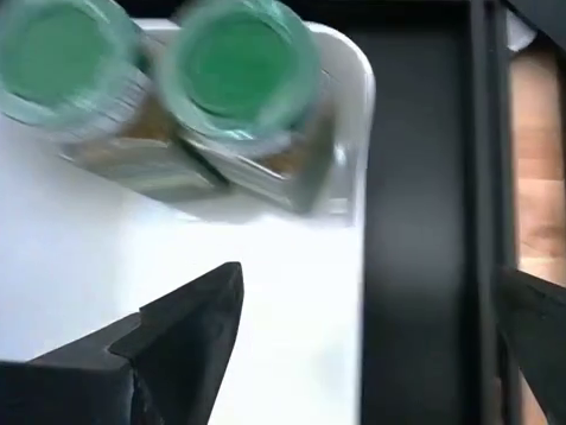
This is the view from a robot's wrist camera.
(1) How far past the fingertips, in the pointing direction, is the green-lidded jar seen at x=242, y=81? Tell me briefly.
Solution: 0.6 in.
(2) Is the green-lidded jar seen at x=242, y=81 left or right of the gripper, and by how much? Tell me briefly.
Solution: Approximately 1.4 in left.
(3) Please tell me if, in the camera image, the end effector must shift up or down to be aimed at the green-lidded jar seen at x=242, y=81. Tell me briefly.
Solution: That's a move up.
